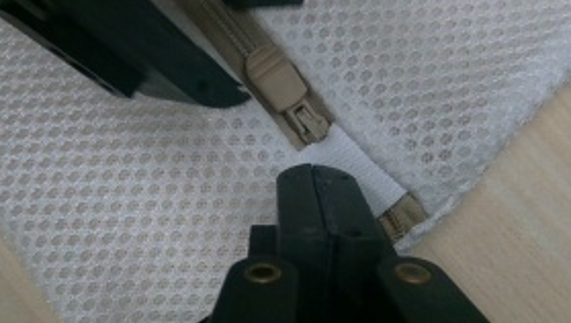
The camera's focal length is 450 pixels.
Roughly how far is the point at (459,37) from the point at (475,209) in the actual scene?
4.5 centimetres.

Which of the point at (99,13) or the point at (193,19) is the shorter distance from the camera?
The point at (99,13).

What's the distance to the point at (459,37) from the camera position?
11.8 centimetres.

Could you estimate how far the point at (252,176) is from the camera?
10.7 centimetres.

